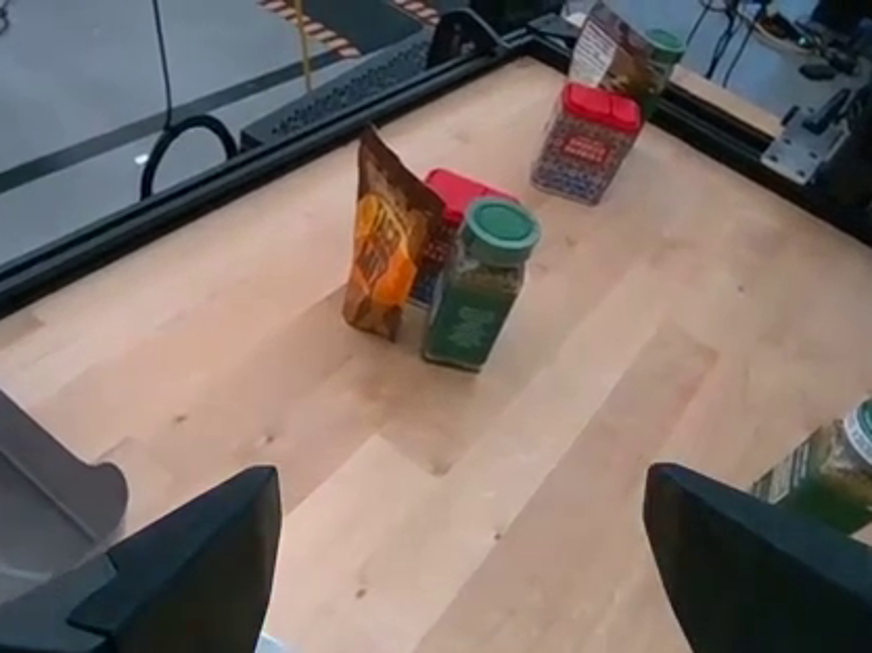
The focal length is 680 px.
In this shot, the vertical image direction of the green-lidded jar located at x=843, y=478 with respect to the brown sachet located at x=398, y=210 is down.
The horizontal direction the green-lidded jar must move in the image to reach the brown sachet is left.
